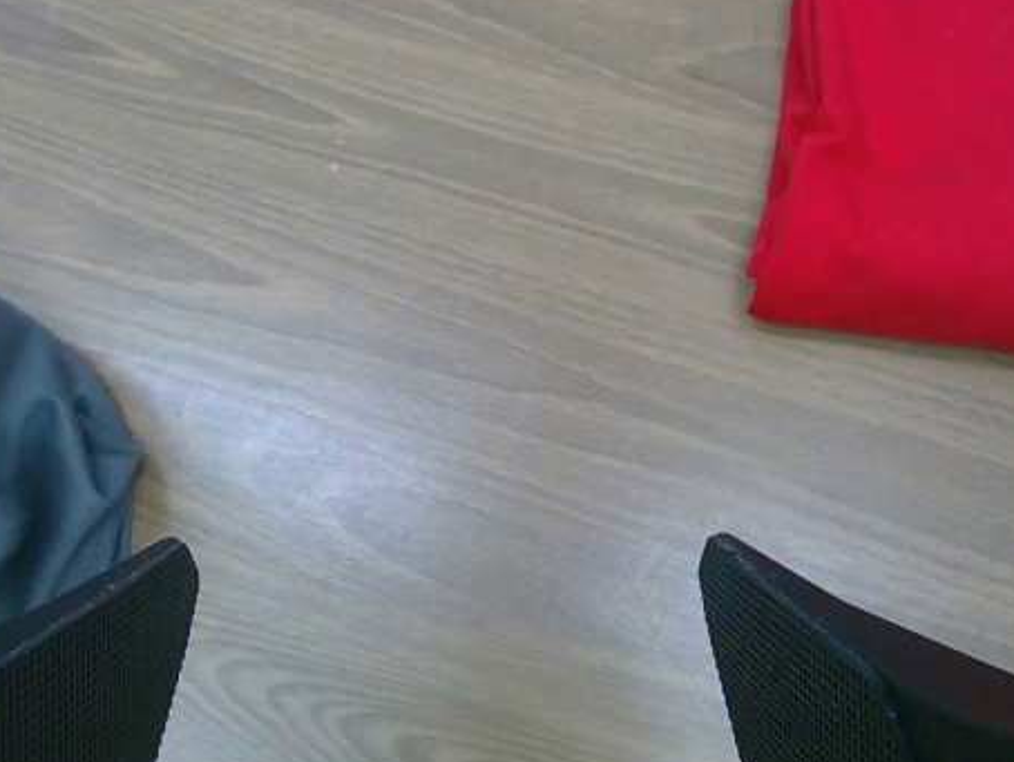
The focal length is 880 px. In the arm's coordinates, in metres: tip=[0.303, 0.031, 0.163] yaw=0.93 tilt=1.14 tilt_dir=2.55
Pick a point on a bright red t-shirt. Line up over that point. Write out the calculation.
Bright red t-shirt: pixel (979, 162)
Spot straight below the gripper: (510, 616)
Error right in the picture ≈ 0.157 m
Error up in the picture ≈ 0.139 m
Picture right, in the arm's axes = (cos(yaw), sin(yaw)) = (cos(0.93), sin(0.93)) = (0.598, 0.802)
Picture up, in the arm's axes = (-sin(yaw), cos(yaw)) = (-0.802, 0.598)
Move = error right · picture right + error up · picture up = 0.157 · (0.598, 0.802) + 0.139 · (-0.802, 0.598) = (-0.018, 0.209) m
Target = tip + move = (0.303, 0.031) + (-0.018, 0.209) = (0.285, 0.240) m
Distance to move = √((-0.018)² + 0.209²) = 0.210 m
Lined up to begin with (within 0.02 m)? 0.210 ≥ 0.02, so no
